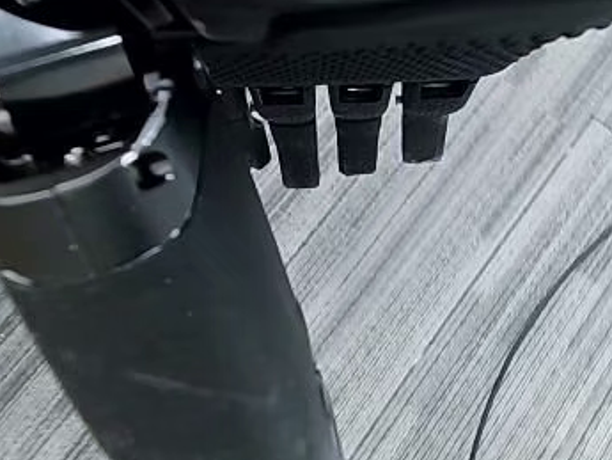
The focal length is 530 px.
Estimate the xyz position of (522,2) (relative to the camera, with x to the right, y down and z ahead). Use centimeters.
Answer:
(2.1, -2.2, 5.1)

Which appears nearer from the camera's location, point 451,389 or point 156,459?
point 156,459

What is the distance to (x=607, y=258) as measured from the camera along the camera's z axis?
0.579m

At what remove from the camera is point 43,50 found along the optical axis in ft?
0.188

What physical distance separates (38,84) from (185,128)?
1.6 cm

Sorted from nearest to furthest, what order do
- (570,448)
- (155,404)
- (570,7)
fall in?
(570,7)
(155,404)
(570,448)

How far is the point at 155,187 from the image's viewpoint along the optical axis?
61 millimetres

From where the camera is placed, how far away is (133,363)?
0.070 meters

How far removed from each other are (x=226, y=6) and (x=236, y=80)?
1.9 cm

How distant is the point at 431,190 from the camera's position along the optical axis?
58.0 centimetres

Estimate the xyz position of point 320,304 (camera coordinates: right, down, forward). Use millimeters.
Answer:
(14, 76, 552)

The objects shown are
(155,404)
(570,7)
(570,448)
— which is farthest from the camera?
(570,448)

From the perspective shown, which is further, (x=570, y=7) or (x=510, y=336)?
(x=510, y=336)

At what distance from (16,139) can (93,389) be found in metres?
0.034

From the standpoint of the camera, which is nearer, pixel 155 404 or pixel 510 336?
pixel 155 404

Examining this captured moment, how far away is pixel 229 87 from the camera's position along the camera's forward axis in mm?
72

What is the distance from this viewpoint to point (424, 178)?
0.582 metres

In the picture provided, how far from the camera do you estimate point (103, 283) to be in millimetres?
63

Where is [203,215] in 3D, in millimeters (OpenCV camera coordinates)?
(-13, -2, 66)

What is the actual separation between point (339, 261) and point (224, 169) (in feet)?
1.621

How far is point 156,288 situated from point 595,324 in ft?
1.973

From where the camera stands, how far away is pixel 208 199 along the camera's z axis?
6.6cm

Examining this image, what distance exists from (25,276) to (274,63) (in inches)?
1.52
